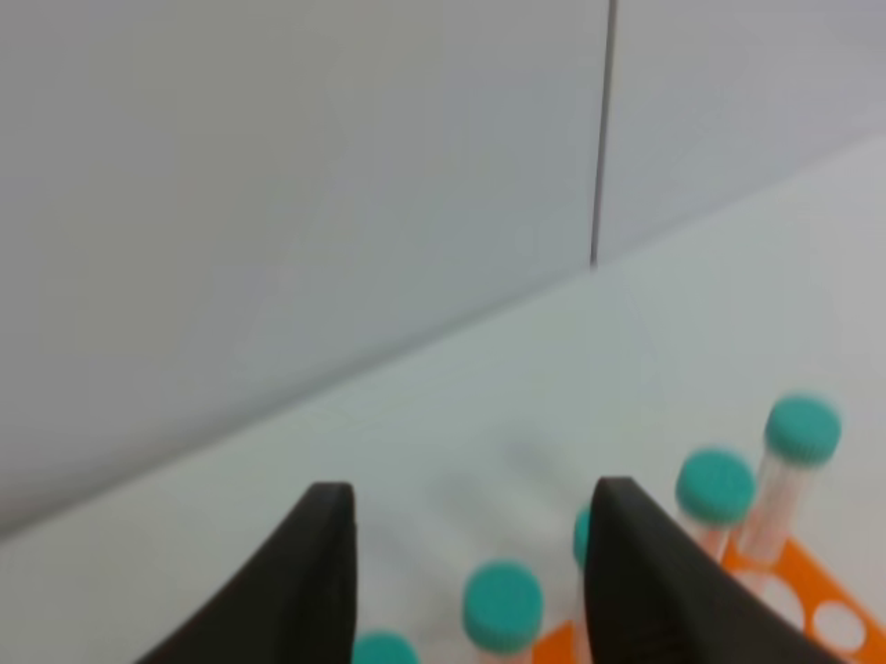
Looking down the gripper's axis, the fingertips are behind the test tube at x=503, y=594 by 58 mm.
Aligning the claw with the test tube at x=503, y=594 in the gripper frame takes 9 mm right and 58 mm down.
